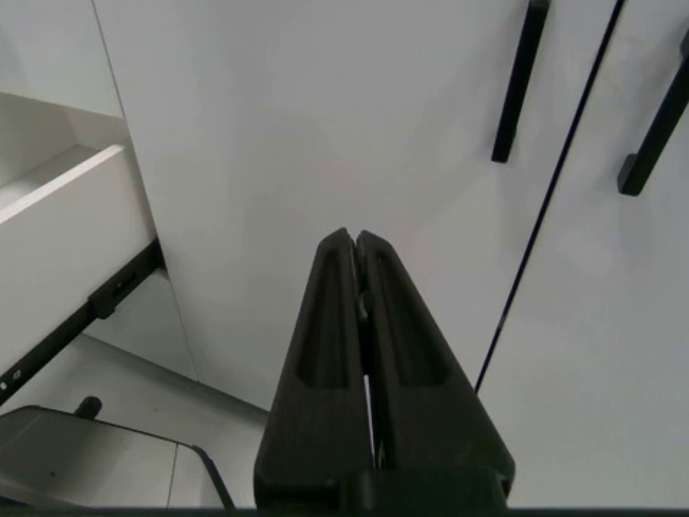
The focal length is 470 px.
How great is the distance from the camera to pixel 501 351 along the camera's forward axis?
0.434m

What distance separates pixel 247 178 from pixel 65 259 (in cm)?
20.9

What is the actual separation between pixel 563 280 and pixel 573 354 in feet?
0.258

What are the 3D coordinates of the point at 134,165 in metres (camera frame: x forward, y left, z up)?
(0.508, 0.238, 0.104)

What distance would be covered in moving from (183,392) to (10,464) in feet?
0.921

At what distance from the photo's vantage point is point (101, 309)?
1.672ft

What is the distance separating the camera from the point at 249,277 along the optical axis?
51.6 centimetres

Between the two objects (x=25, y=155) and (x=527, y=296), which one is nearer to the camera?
(x=527, y=296)

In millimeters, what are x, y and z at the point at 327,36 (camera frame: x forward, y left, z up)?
(323, 12, 155)

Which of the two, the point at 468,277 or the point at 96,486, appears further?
the point at 96,486

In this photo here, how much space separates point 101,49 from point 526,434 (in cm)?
56.3

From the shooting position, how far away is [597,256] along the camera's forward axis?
1.132 ft

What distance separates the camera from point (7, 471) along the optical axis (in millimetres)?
485

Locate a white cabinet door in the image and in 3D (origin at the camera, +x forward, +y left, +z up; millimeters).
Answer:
[340,129], at (363, 4, 100)

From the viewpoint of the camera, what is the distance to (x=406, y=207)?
0.382m

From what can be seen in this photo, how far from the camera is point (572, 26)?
0.269 m

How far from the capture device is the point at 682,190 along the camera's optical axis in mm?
298

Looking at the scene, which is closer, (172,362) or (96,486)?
(96,486)
